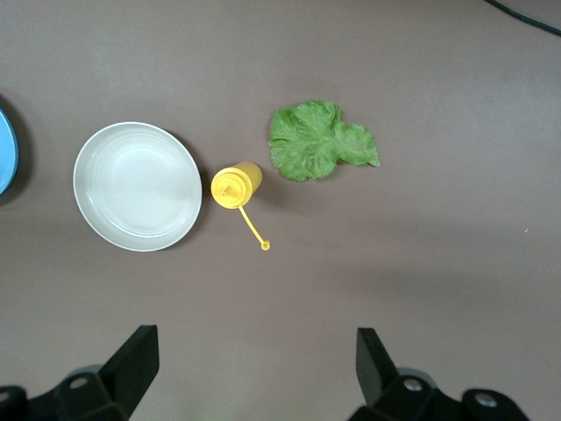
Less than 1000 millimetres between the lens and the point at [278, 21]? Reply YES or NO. YES
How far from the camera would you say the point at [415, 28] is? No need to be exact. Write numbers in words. Four hundred sixty-nine millimetres
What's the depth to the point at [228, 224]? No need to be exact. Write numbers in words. Five hundred forty-four millimetres
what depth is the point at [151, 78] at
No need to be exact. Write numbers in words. Four hundred ninety-eight millimetres
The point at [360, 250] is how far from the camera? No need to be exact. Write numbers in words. Five hundred forty-five millimetres
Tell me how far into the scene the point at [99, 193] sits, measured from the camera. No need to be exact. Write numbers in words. Five hundred thirty millimetres
